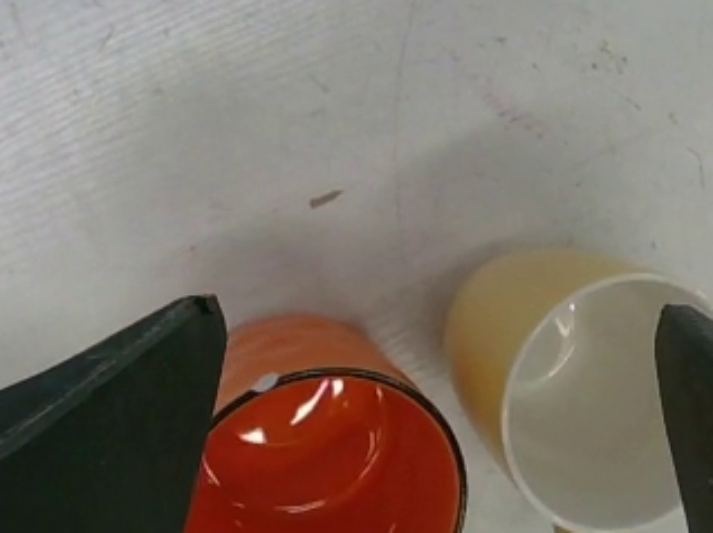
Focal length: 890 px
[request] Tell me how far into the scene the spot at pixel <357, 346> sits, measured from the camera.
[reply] About 29.1 cm from the camera.
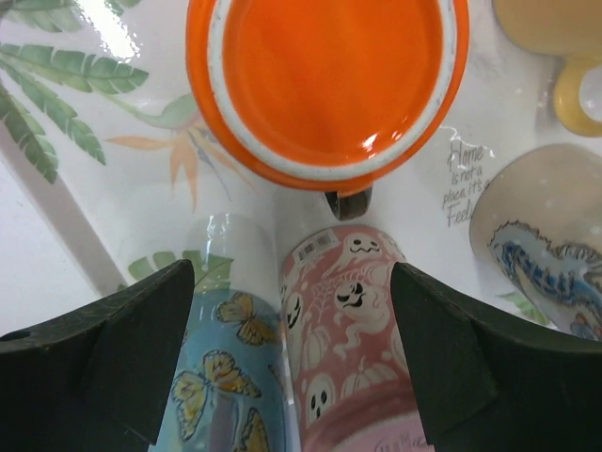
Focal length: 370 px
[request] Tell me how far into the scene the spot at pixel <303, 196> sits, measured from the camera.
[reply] About 21.8 cm from the camera.
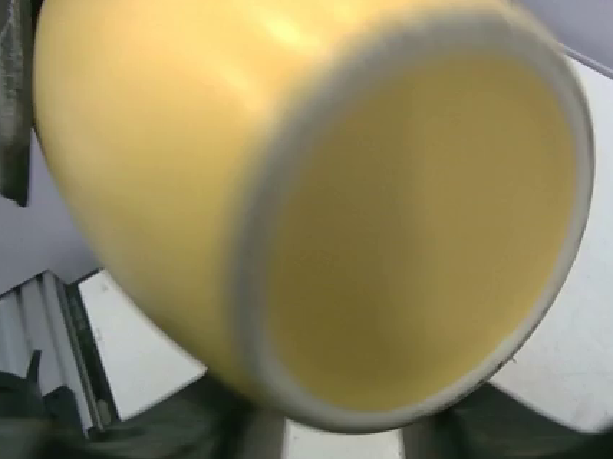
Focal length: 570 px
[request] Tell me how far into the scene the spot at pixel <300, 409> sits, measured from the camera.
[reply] About 7.0 cm from the camera.
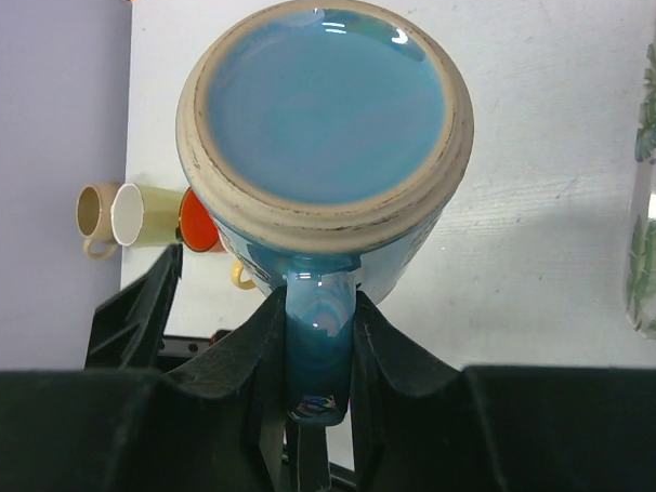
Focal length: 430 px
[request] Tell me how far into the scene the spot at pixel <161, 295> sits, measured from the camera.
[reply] About 19.0 cm from the camera.
